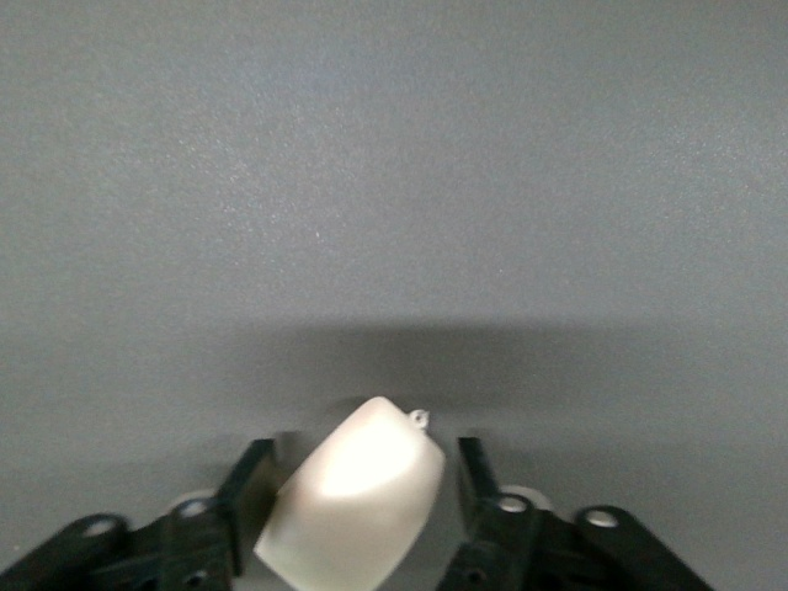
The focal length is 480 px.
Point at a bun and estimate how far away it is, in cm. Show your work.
Pixel: (351, 499)
Opposite edges: (306, 459), (413, 544)
Span in the image = sqrt((413 - 306)^2 + (544 - 459)^2) = 137 px
Physical span ≈ 4.0 cm
Distance = focal length * physical span / span in the image = 480 * 4.0 / 137 = 14.0 cm
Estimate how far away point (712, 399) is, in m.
0.172
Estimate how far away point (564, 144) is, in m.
0.161
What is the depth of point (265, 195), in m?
0.155
